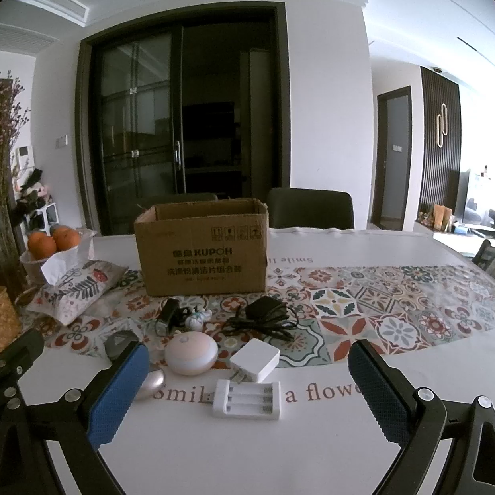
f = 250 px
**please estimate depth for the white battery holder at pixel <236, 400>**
9.9 inches.

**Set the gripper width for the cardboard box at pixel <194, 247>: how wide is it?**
8.7 inches.

